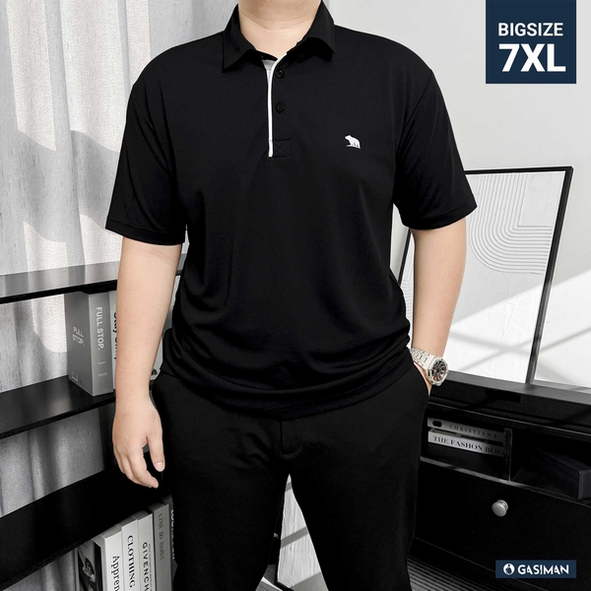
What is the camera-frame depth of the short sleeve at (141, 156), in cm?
101.0
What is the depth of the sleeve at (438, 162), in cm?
101.0
